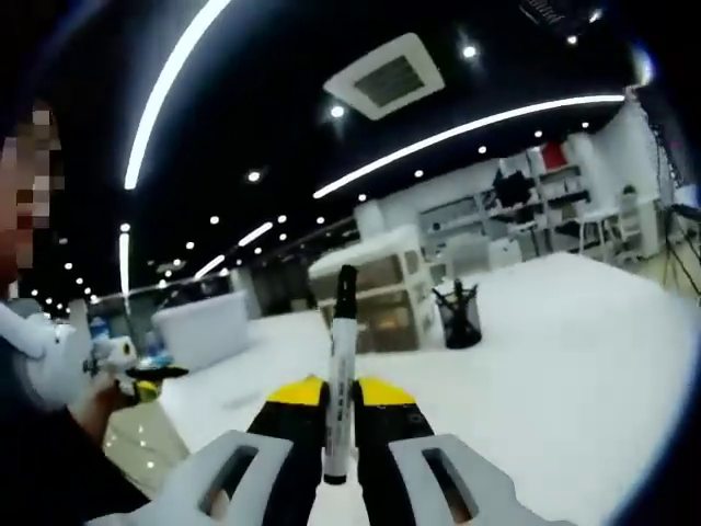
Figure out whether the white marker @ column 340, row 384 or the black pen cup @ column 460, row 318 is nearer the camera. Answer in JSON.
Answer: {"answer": "white marker"}
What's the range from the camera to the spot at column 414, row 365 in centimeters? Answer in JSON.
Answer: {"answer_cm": 38.9}
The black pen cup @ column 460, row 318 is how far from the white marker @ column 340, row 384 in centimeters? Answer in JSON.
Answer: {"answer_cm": 34.9}
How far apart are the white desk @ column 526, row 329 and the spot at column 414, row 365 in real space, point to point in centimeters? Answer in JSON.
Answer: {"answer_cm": 23.4}
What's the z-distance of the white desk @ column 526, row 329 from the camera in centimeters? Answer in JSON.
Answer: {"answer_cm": 33.4}
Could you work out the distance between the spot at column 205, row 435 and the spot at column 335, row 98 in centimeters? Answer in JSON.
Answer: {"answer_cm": 270.0}
